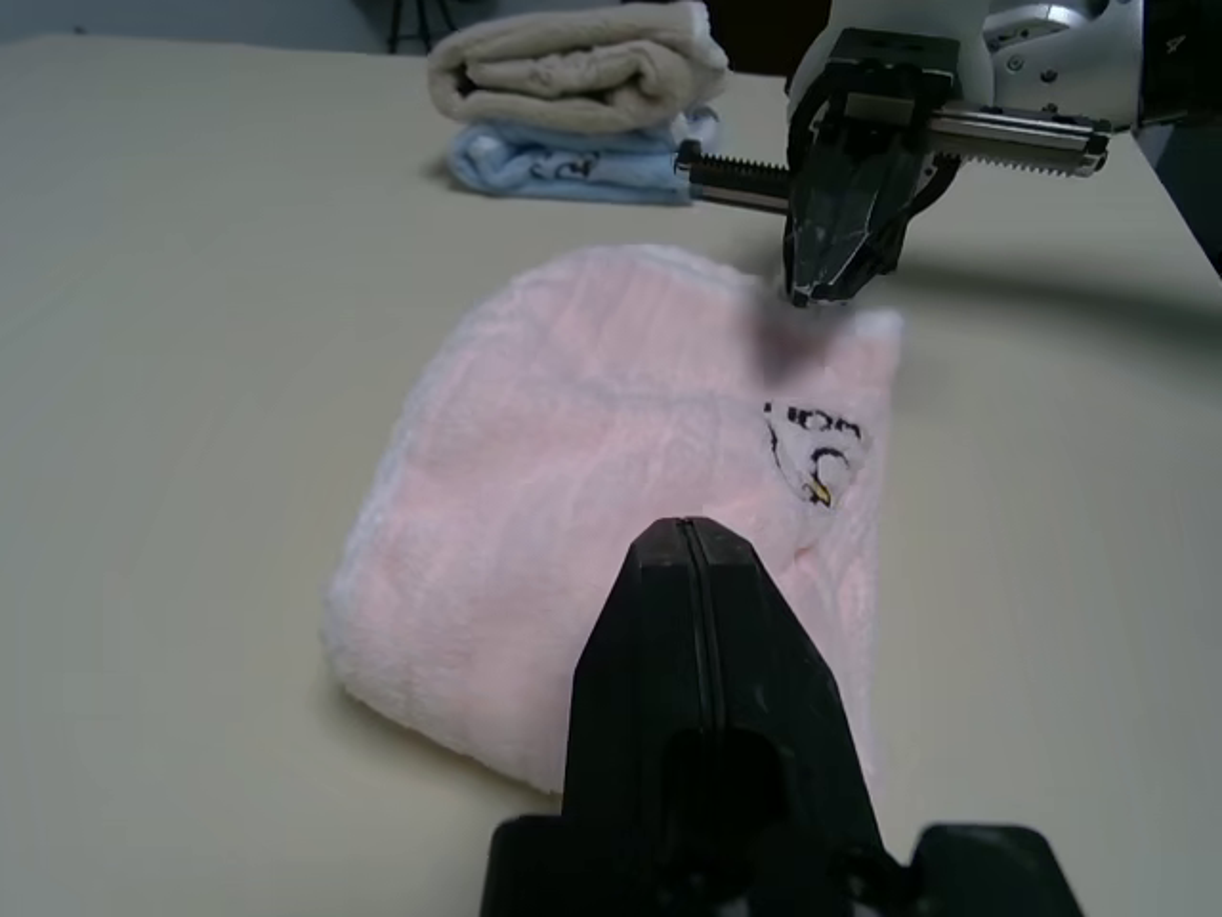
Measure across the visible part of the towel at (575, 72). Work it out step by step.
Real span ~ 17.4 cm
Endpoints: (430, 87), (726, 58)
Apparent span = sqrt((726 - 430)**2 + (87 - 58)**2) = 297 px
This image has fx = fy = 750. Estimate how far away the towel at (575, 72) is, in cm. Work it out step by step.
Distance = focal length * real span / apparent span = 750 * 17.4 / 297 = 43.9 cm
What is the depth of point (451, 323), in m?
0.339
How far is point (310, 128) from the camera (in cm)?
56.9
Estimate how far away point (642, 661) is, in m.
0.083
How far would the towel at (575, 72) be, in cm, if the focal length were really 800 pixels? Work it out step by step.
Distance = focal length * real span / apparent span = 800 * 17.4 / 297 = 46.9 cm
